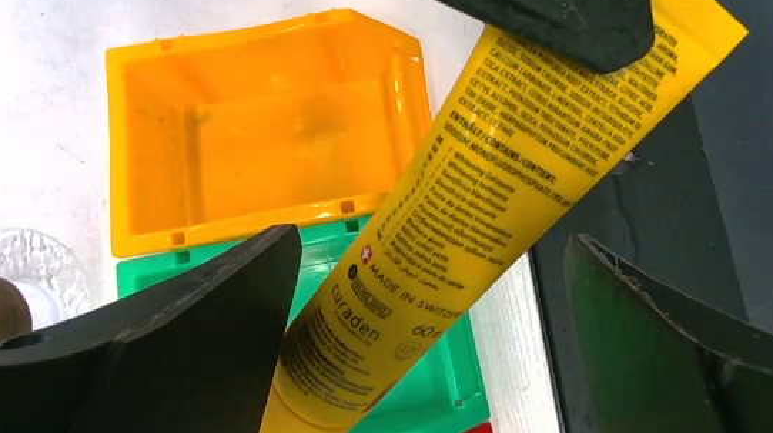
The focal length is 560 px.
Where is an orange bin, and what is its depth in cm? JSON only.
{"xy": [250, 130], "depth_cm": 38.4}
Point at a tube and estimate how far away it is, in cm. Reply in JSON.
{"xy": [529, 130], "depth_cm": 10.7}
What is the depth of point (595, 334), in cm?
12.0
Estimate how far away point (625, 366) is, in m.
0.10
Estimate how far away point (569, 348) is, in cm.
36.3
